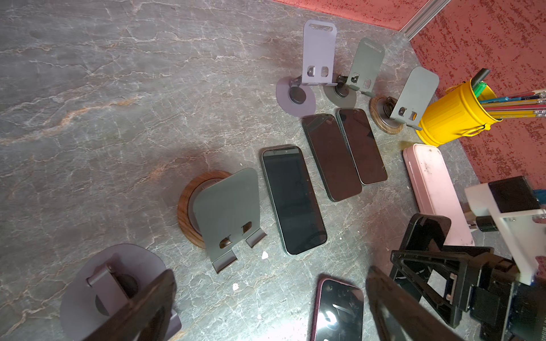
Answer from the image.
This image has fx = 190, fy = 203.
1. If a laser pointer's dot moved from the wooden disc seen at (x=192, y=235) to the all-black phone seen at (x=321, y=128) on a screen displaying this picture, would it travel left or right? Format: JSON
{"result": "right"}
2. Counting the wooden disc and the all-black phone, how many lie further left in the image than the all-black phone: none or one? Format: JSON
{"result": "one"}
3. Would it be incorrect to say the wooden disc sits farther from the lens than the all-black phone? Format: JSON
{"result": "yes"}
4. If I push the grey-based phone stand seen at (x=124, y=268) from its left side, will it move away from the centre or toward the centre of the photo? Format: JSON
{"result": "toward the centre"}
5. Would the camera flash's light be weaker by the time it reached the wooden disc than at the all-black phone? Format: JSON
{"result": "no"}
